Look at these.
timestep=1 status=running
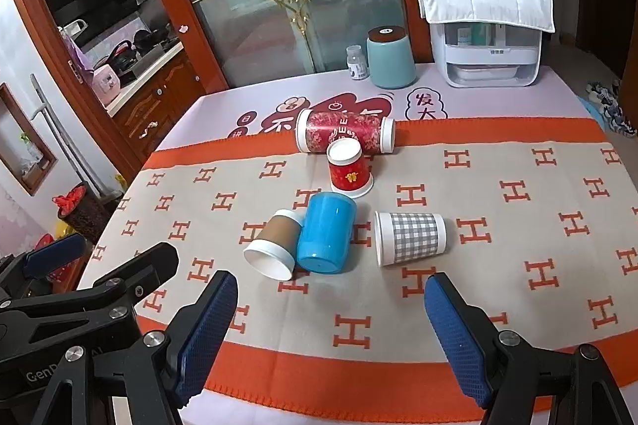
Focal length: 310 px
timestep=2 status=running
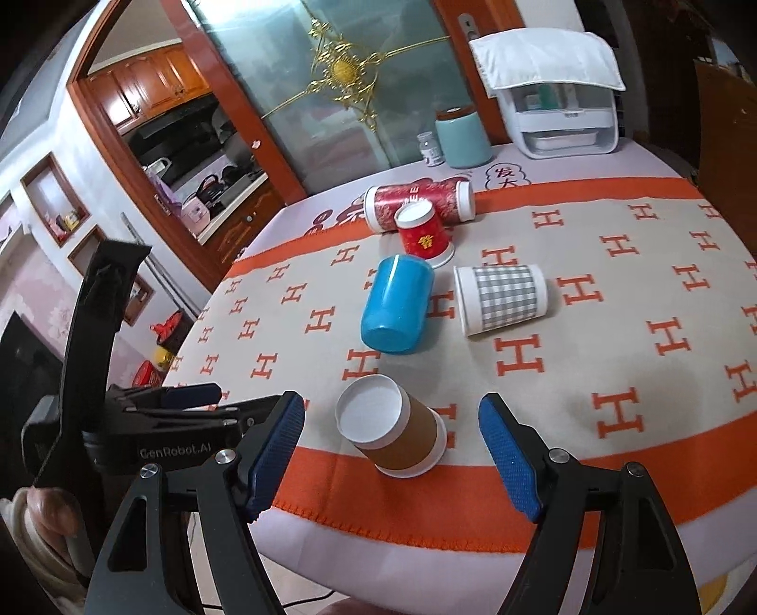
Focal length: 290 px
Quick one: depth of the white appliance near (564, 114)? 16.3 inches
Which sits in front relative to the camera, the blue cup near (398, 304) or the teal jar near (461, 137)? the blue cup
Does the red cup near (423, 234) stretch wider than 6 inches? no
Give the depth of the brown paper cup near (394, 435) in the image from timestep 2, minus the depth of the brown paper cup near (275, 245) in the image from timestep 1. -9.0 inches
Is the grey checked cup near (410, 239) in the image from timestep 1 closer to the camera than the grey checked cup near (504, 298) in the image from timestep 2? no
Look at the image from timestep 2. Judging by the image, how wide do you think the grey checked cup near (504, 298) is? 2.5 inches
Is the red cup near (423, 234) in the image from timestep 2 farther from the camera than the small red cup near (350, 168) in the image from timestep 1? no
